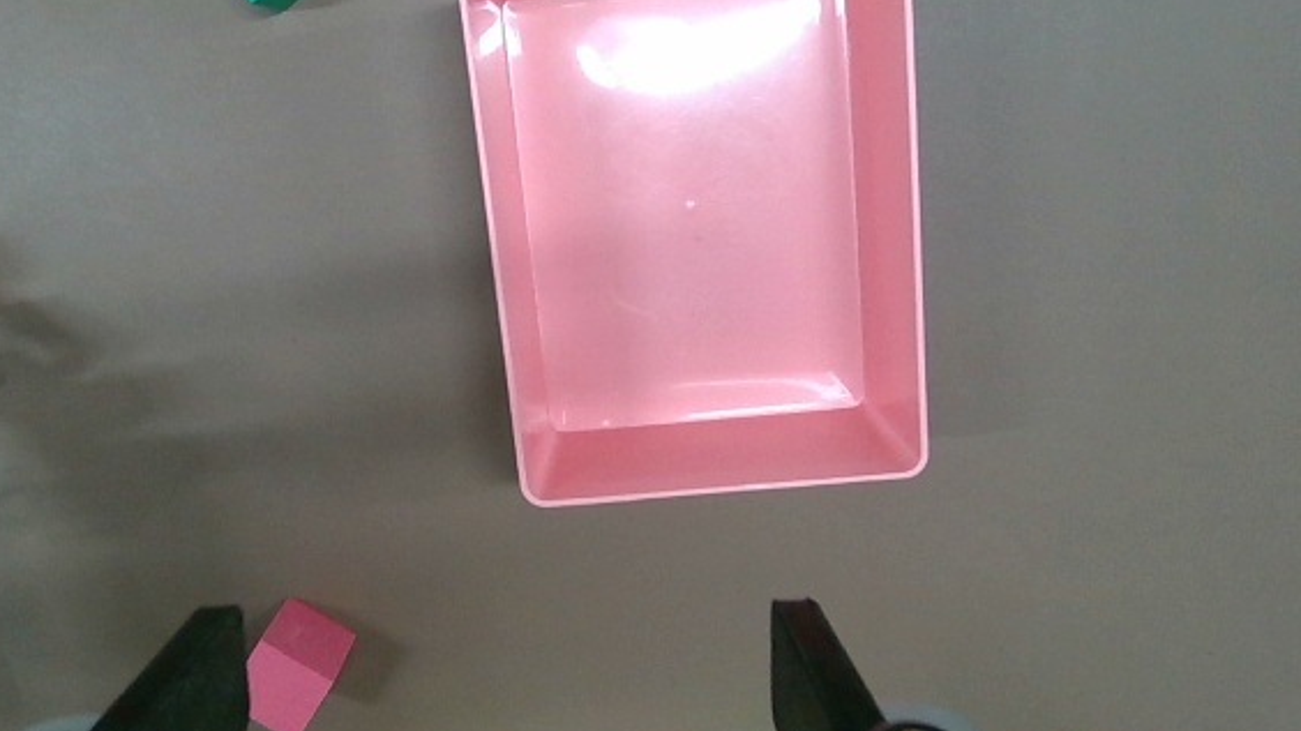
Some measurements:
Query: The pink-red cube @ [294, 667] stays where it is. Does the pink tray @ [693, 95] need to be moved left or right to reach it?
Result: left
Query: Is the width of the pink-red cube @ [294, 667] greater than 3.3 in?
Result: No.
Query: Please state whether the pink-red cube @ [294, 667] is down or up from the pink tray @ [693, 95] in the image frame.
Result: down
